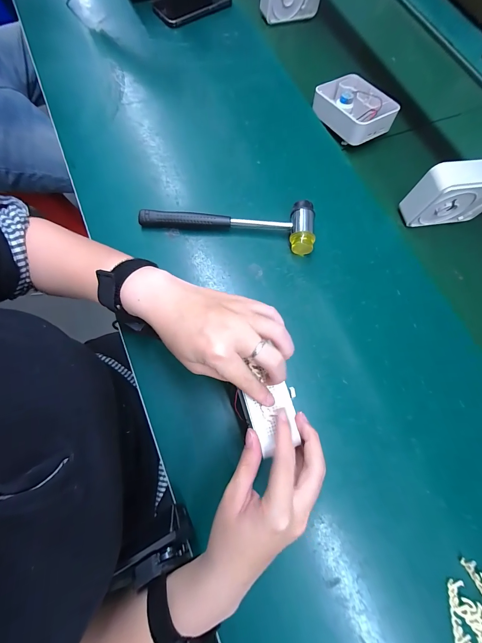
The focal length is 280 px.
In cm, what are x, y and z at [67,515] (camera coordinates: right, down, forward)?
(-10.8, 12.0, 18.6)

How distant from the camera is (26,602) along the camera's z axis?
6.62 inches

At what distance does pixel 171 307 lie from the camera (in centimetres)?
24.1

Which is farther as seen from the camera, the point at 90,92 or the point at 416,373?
the point at 90,92

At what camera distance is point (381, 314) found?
1.289 ft

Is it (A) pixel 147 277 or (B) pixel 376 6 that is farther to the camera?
(B) pixel 376 6

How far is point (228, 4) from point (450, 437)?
91.1 centimetres

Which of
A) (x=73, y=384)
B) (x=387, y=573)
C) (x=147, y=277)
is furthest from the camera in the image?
(x=387, y=573)

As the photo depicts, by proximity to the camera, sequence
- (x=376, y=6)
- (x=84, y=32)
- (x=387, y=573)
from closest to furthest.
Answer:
(x=387, y=573) → (x=84, y=32) → (x=376, y=6)

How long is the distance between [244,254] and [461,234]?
36.5cm

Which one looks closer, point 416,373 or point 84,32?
point 416,373

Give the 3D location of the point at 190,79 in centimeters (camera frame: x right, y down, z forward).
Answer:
(-9.4, -46.1, 49.9)

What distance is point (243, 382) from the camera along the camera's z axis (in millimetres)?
233

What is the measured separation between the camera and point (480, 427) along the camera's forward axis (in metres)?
0.354

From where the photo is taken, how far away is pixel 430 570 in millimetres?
316

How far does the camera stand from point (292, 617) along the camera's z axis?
312 mm

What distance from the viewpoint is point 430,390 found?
0.365m

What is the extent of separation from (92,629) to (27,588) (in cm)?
13.6

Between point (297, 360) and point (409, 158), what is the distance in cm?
44.4

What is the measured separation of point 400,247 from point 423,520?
362 millimetres

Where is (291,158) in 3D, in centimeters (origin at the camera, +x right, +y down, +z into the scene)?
(8.8, -28.3, 45.8)

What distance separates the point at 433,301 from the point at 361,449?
0.768 ft

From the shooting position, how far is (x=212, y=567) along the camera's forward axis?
0.233 m
